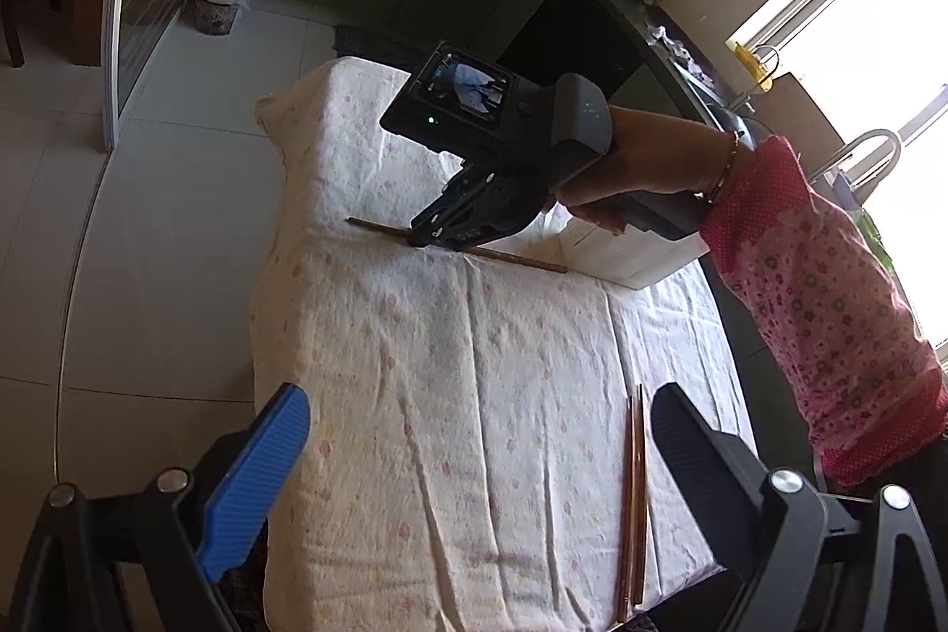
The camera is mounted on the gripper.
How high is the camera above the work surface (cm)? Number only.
27.9
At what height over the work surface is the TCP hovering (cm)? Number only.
17.0
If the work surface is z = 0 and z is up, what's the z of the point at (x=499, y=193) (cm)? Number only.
11.5
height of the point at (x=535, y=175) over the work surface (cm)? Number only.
14.3
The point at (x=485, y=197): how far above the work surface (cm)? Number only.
10.3
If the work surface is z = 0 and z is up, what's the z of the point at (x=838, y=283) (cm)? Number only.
24.5
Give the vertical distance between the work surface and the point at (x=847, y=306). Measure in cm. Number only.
24.4
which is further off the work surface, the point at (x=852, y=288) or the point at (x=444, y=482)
point at (x=852, y=288)
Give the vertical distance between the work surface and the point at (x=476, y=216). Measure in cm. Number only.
8.9
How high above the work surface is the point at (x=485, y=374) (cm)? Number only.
0.0
